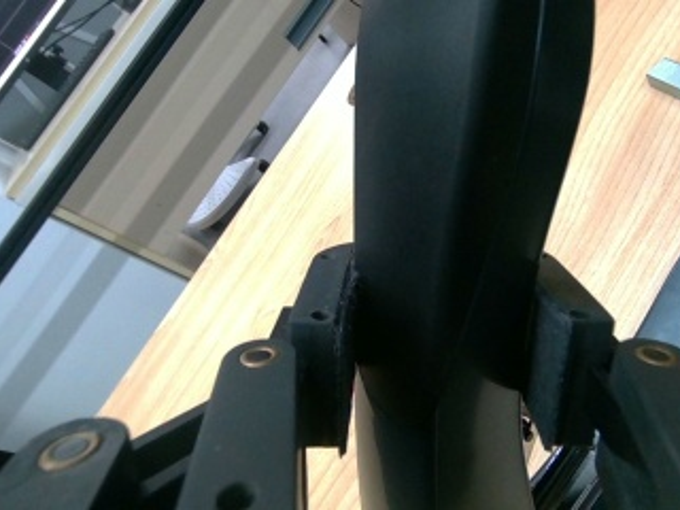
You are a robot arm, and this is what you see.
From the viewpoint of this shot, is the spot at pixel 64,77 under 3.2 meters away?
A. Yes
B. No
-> A. Yes
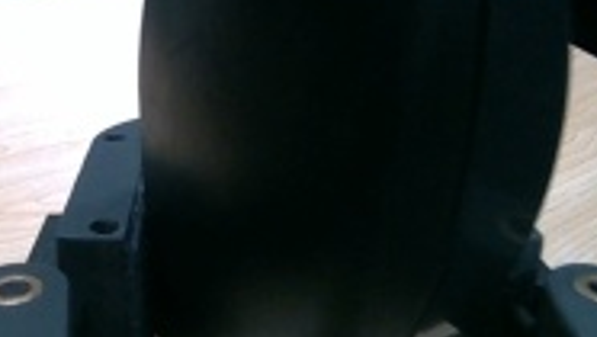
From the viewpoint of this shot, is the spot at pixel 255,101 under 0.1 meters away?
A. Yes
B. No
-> A. Yes
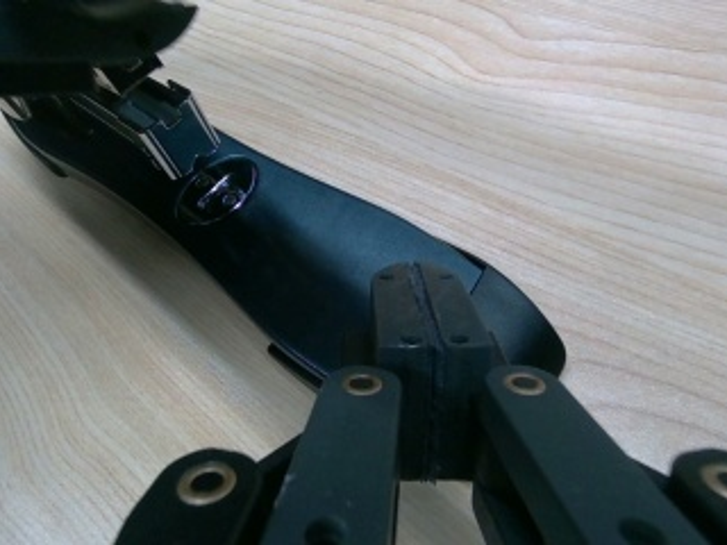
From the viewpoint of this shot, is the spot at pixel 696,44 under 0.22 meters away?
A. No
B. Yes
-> B. Yes
